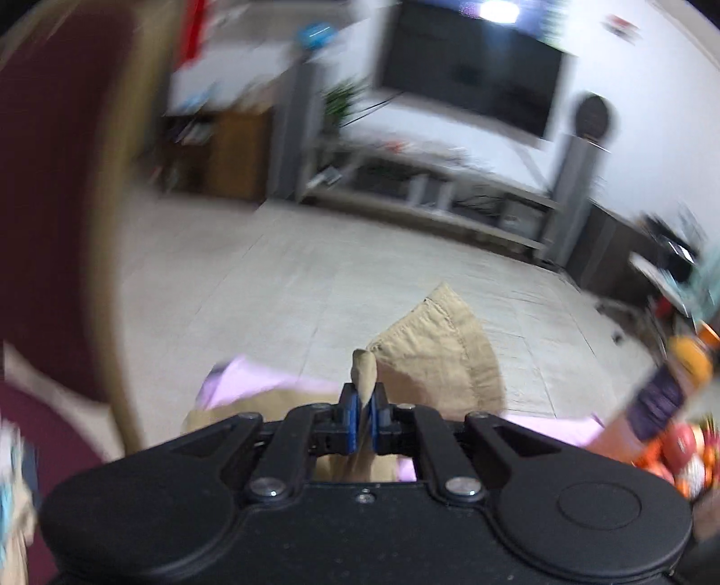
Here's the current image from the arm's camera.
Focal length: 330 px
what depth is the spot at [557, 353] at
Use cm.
Roughly 136.2 cm.
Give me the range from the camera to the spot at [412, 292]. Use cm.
152.3 cm, roughly.
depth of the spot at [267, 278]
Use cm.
I'd estimate 138.2 cm.
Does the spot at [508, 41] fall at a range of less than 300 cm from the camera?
Yes
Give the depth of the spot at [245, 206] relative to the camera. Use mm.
Roughly 2002 mm from the viewpoint.
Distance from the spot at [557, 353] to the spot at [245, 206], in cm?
That's roughly 199.0 cm.
